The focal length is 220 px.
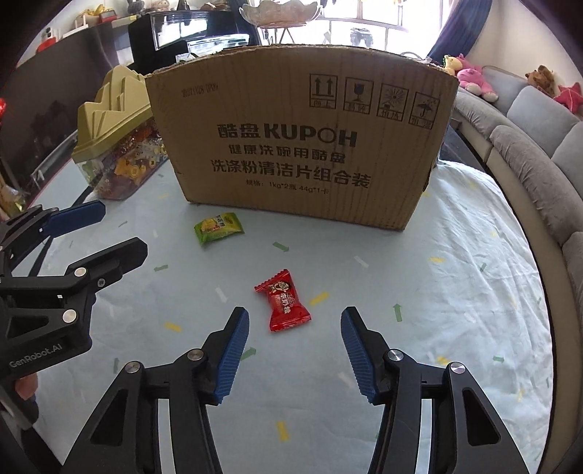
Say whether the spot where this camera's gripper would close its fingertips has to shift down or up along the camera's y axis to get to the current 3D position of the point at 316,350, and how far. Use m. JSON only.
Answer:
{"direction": "down", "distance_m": 0.030}

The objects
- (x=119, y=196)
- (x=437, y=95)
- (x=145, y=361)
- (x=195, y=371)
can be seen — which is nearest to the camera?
(x=195, y=371)

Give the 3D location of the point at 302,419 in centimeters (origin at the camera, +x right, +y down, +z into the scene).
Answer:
(0.5, 10.6, 11.2)

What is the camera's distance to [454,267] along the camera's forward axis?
0.174 metres

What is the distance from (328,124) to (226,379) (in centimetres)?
15.3

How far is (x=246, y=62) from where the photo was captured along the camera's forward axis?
3.98 inches

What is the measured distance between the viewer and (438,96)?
0.296 feet

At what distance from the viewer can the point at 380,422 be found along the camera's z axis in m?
0.106

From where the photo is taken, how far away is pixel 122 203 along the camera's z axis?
24.6 cm

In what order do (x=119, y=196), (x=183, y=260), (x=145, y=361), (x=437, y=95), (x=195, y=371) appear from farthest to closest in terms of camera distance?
1. (x=119, y=196)
2. (x=183, y=260)
3. (x=145, y=361)
4. (x=437, y=95)
5. (x=195, y=371)

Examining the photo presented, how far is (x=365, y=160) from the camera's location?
14.6 cm

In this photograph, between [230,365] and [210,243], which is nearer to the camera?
[230,365]

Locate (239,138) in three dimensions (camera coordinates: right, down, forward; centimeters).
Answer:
(-4.2, -8.6, 15.3)

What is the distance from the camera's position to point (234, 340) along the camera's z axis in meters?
0.092

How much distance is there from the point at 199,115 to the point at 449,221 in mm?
266

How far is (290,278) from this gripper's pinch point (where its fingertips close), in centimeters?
4.1

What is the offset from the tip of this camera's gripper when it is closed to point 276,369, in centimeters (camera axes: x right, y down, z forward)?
(-1.3, 4.2, 0.4)

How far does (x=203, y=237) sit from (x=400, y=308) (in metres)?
0.176

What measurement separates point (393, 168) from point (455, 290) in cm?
11.9

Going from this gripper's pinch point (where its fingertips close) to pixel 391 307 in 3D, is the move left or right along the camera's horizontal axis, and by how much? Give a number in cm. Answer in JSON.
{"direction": "right", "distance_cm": 7.3}

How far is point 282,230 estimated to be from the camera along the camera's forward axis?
204 mm

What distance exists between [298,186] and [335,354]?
134 mm

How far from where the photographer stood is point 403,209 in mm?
174

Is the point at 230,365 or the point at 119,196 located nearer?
the point at 230,365

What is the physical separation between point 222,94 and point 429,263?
21.6cm

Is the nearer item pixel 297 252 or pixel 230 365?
pixel 230 365

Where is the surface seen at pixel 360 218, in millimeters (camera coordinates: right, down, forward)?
(60, -30, 196)
